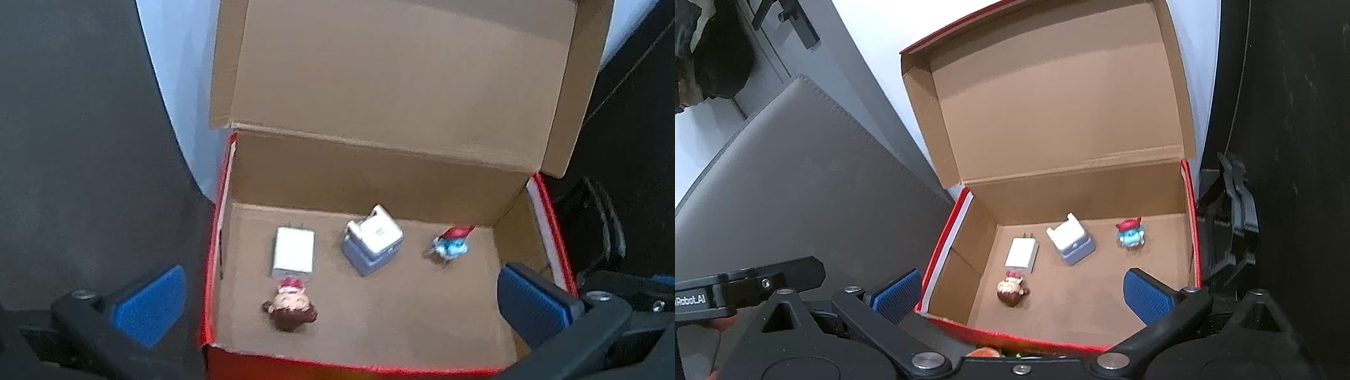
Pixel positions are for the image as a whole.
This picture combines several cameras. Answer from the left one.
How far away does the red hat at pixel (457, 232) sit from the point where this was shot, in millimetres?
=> 472
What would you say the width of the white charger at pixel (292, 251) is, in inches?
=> 1.5
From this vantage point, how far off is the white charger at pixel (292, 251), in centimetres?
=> 45.7
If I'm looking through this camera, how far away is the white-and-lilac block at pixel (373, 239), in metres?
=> 0.457
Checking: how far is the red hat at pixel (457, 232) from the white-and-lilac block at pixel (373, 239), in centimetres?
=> 8.8
